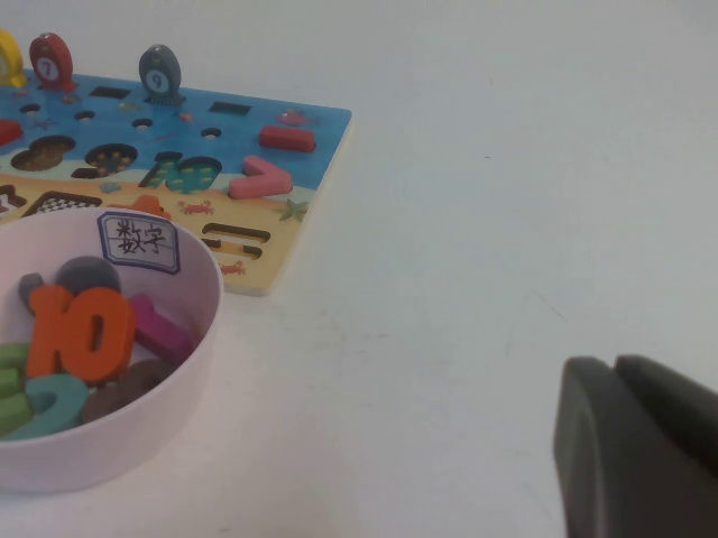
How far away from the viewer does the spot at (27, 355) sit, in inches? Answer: 10.7 inches.
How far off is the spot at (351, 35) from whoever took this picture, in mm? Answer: 556 millimetres.
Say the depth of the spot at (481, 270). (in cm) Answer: 33.6 centimetres.
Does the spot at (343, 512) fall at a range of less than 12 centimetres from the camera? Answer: No.
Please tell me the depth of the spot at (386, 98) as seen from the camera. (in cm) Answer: 47.9 centimetres.
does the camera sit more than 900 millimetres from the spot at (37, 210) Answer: No.
